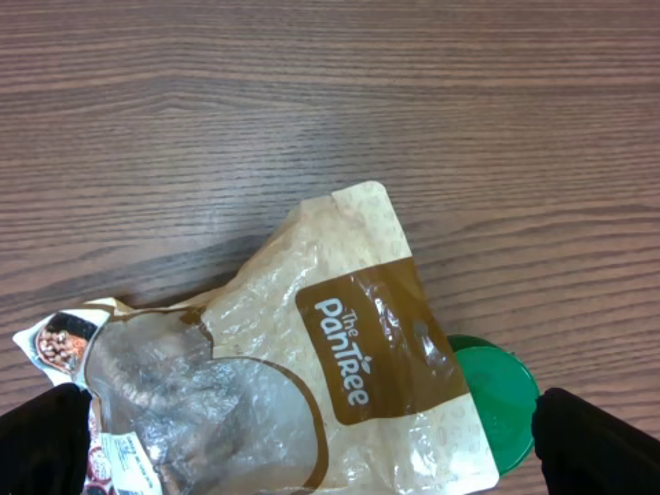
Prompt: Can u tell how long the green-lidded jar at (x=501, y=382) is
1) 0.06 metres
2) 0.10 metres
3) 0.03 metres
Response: 1

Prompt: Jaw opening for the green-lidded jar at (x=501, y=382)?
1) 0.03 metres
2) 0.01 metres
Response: 1

